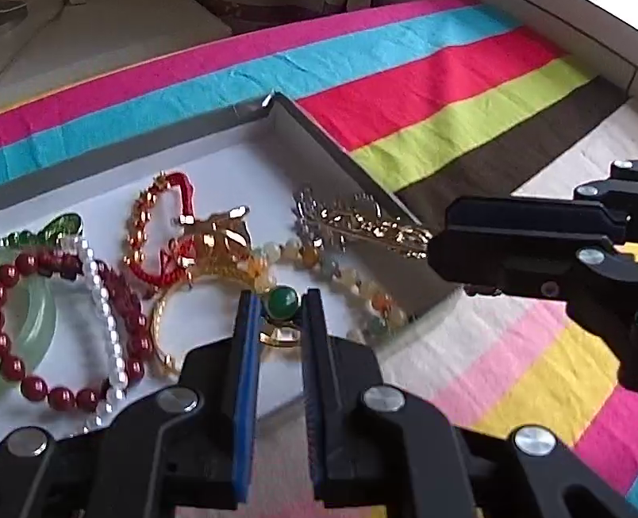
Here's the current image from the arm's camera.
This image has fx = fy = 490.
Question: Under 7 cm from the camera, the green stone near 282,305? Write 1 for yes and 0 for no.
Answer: 0

